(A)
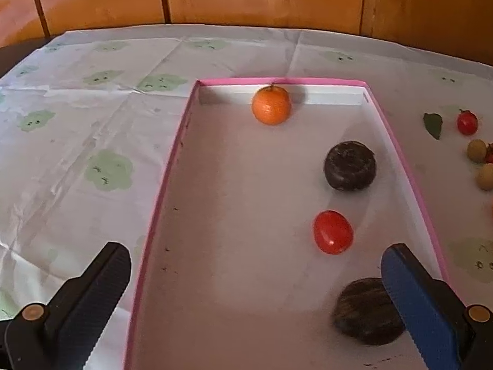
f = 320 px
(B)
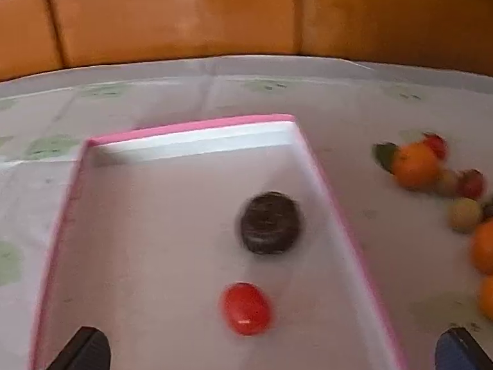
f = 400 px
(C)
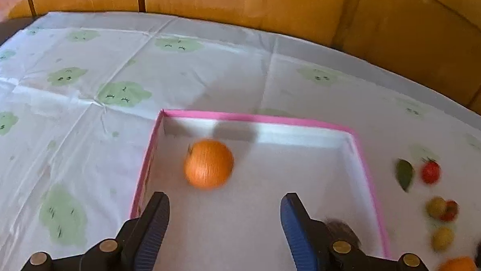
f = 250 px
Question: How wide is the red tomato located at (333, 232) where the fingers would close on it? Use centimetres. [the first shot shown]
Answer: 2.8 centimeters

